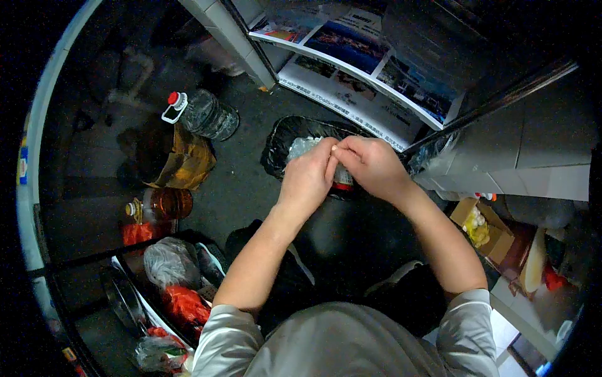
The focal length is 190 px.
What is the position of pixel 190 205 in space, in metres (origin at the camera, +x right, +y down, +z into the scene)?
(-0.596, 0.066, 0.827)

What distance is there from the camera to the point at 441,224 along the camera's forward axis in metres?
0.23

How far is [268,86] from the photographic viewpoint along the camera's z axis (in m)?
0.72

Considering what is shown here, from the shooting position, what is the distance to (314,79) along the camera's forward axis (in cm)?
66.3

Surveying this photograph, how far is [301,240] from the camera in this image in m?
0.73

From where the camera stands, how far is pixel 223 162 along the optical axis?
799mm

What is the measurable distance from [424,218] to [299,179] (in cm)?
19.1

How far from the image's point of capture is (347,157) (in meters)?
0.28

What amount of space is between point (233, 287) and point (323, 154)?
257 mm

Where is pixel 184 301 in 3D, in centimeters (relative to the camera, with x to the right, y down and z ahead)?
(-39.0, 33.5, 43.2)

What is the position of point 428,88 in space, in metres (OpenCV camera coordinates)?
(0.260, -0.230, 0.320)

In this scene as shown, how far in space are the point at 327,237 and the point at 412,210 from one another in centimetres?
50.1

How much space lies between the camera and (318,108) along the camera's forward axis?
69.9 centimetres

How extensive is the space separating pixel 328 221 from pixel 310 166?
1.519 ft

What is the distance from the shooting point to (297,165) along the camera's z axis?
290mm

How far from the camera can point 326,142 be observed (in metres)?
0.29

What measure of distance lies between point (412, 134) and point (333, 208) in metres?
0.40
